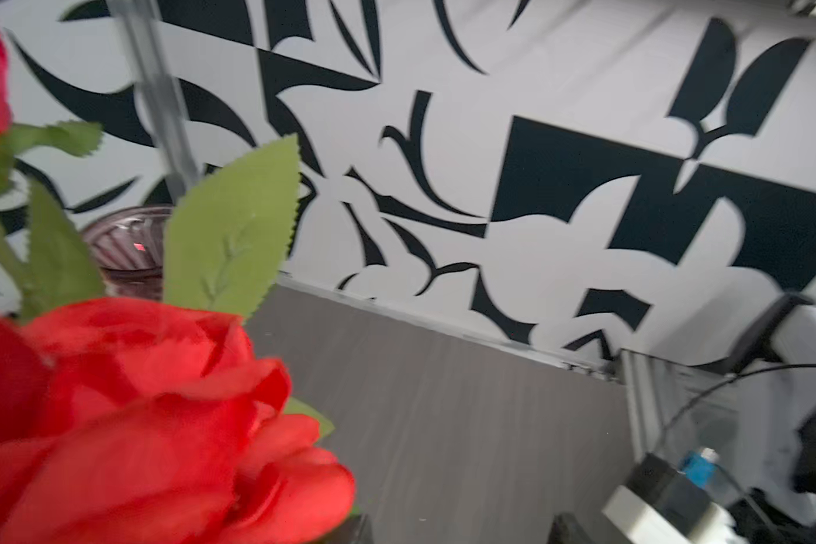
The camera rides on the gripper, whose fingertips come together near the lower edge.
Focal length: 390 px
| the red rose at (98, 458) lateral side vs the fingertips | Left |
